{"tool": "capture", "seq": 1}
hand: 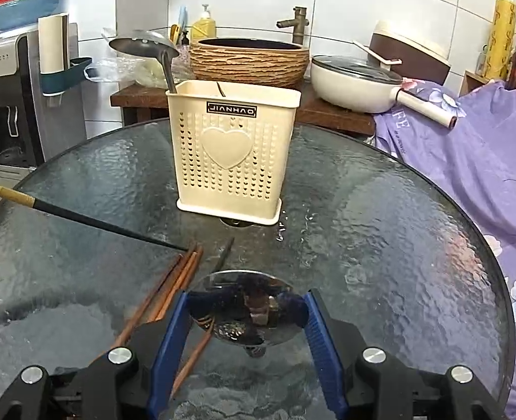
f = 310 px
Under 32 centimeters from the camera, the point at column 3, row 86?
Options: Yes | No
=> No
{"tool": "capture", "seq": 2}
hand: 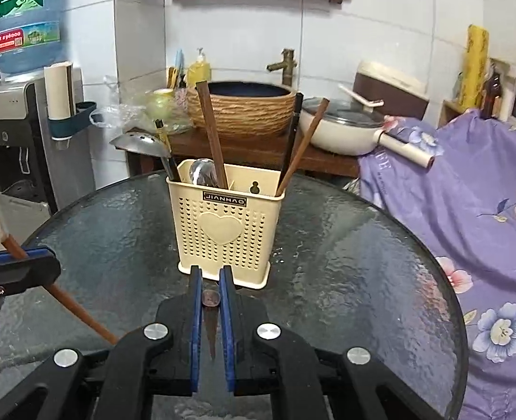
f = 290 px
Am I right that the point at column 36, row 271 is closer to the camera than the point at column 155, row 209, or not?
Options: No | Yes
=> Yes
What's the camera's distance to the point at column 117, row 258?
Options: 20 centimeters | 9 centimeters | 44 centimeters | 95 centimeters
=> 44 centimeters
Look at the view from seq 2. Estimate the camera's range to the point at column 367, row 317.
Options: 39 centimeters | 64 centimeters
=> 39 centimeters
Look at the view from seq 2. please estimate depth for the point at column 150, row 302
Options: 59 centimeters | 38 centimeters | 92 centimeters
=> 38 centimeters
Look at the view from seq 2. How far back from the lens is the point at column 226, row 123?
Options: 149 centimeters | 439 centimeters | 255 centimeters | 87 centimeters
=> 87 centimeters
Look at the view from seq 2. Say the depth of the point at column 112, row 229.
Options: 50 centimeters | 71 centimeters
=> 50 centimeters
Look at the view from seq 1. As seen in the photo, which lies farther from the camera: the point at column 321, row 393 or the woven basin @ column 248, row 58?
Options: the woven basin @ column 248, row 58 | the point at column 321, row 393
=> the woven basin @ column 248, row 58
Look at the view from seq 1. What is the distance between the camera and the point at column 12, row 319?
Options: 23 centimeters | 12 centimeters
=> 23 centimeters
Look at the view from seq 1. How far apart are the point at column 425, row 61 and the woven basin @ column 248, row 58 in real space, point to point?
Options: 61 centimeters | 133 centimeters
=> 61 centimeters
